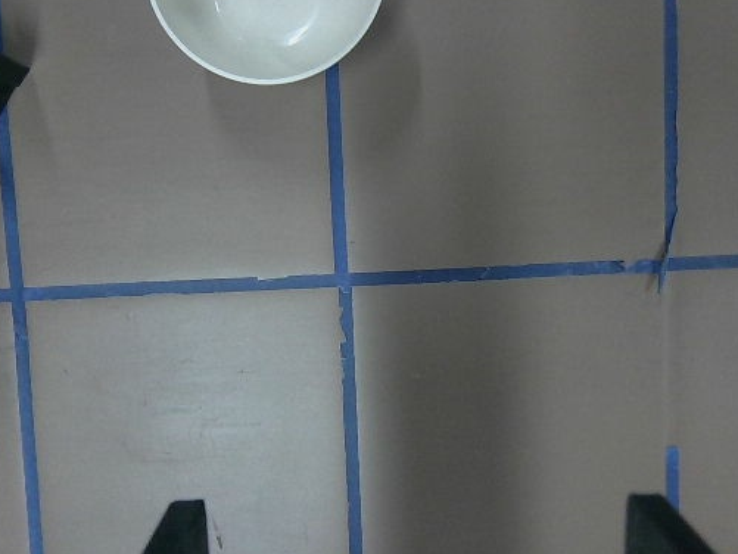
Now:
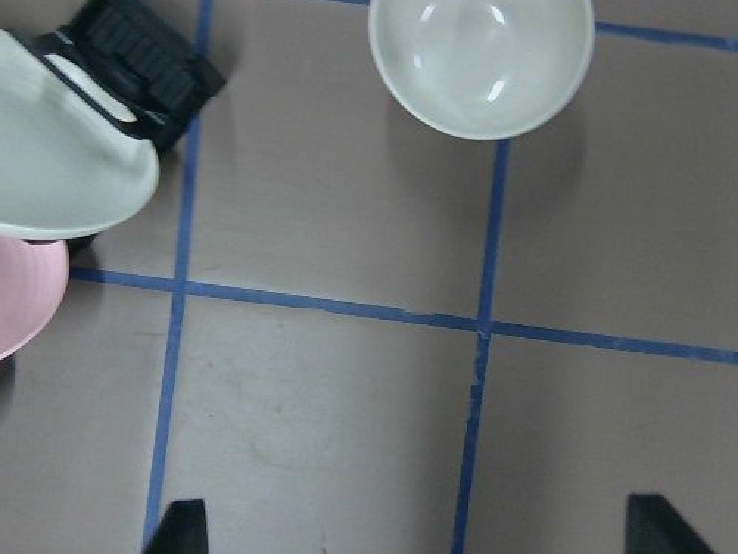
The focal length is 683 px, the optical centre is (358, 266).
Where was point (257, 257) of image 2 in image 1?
[93, 248]
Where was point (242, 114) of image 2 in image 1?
[48, 100]
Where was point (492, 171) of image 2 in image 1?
[326, 115]
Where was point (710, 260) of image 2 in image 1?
[569, 169]
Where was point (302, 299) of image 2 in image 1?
[149, 285]
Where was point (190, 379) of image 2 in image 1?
[48, 388]
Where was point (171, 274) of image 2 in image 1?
[6, 284]
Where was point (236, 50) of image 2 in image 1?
[33, 33]
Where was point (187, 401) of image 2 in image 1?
[50, 411]
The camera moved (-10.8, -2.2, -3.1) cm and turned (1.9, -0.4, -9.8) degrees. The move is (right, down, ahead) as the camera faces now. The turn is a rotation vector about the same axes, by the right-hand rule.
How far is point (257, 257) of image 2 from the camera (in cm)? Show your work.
Match in image 1: (93, 248)
Lens distortion: small
With the camera's turn undone = (93, 248) rotated by (-1.9, 0.4, 9.8) degrees = (104, 226)
Shift in x = 104 - 257 = -153 px
Pixels from centre = 104 - 358 = -254 px
Depth = (focal length * move right - pixels from centre * move ahead) / shift = (683 * (-10.8) - (-254) * (-3.1)) / (-153) = (-7376.4 - 787.4) / (-153) = -8163.8 / (-153) = 53.4 cm
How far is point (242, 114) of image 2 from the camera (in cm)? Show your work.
Match in image 1: (48, 100)
Lens distortion: small
With the camera's turn undone = (48, 100) rotated by (-1.9, 0.4, 9.8) degrees = (87, 75)
Shift in x = 87 - 242 = -155 px
Pixels from centre = 87 - 358 = -271 px
Depth = (focal length * move right - pixels from centre * move ahead) / shift = (683 * (-10.8) - (-271) * (-3.1)) / (-155) = (-7376.4 - 840.1) / (-155) = -8216.5 / (-155) = 53.0 cm
